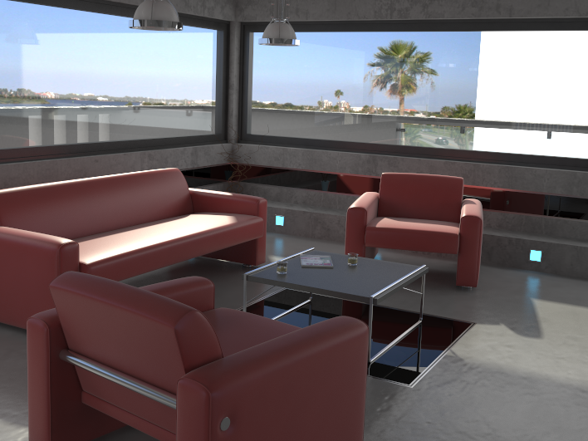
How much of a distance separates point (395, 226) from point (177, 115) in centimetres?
318

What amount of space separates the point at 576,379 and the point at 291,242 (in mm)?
4027

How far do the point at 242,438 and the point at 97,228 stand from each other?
141 inches

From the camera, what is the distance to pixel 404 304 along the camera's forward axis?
234 inches

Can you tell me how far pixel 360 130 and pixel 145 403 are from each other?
5.96 metres

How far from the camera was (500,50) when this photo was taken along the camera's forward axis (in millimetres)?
7655

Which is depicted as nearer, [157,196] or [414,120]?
[157,196]

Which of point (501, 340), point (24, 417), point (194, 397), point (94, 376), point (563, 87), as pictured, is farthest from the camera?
point (563, 87)

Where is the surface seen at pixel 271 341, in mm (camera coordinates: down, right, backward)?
(492, -90, -3010)

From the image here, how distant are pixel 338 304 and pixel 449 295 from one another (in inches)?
40.8

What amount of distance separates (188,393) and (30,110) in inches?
183

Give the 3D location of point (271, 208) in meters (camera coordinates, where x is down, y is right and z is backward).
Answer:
(-0.14, -0.26, -8.59)

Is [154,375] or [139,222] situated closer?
[154,375]

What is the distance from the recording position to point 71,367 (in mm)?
3297

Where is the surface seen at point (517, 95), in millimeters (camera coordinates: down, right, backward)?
(-1304, 2326, -7642)

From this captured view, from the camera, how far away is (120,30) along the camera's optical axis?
24.3 feet

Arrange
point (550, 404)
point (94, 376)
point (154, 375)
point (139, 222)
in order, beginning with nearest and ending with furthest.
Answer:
point (154, 375) < point (94, 376) < point (550, 404) < point (139, 222)

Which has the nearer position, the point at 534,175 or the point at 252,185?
the point at 534,175

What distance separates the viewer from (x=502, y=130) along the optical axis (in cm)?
776

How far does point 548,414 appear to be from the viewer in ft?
13.2

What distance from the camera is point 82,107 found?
7.07 meters

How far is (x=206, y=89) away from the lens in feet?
28.9

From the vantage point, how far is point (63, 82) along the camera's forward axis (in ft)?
22.4
